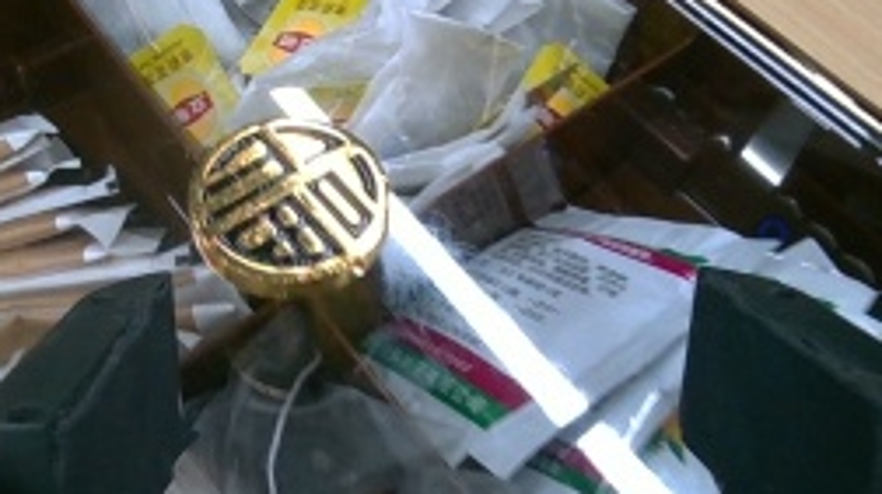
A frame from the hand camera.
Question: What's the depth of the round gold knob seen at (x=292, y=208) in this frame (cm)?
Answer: 12.1 cm.

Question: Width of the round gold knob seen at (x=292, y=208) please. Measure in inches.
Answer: 1.2 in.

